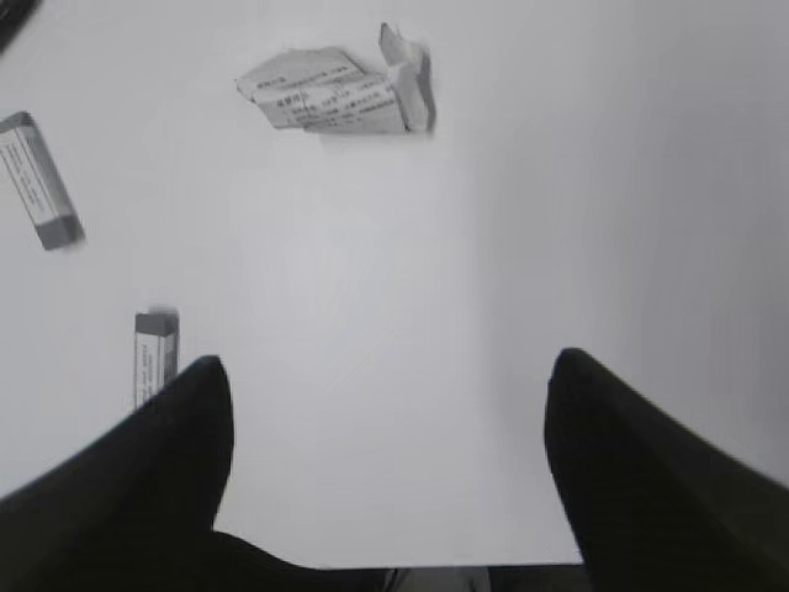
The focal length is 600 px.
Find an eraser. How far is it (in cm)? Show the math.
Location: (28, 165)
Endpoints: (5, 120), (64, 244)
Size in the image = sqrt((64 - 5)^2 + (244 - 120)^2) = 137 px
Physical size ≈ 6.4 cm
Depth = focal length * physical size / size in the image = 600 * 6.4 / 137 = 28.0 cm
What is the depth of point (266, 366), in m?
0.299
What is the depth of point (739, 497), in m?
0.072
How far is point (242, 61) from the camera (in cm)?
27.3
